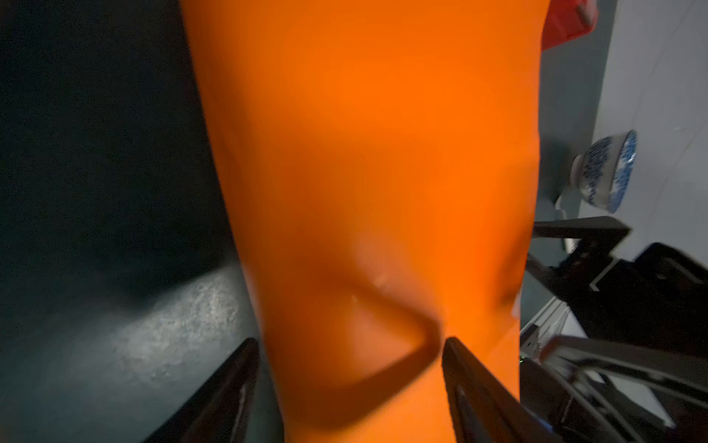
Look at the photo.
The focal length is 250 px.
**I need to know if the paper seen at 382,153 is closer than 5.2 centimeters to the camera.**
No

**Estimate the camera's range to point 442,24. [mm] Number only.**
67

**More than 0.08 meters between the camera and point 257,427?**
Yes

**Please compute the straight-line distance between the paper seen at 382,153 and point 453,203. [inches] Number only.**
1.4

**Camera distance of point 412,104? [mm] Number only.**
68

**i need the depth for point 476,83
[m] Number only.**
0.079

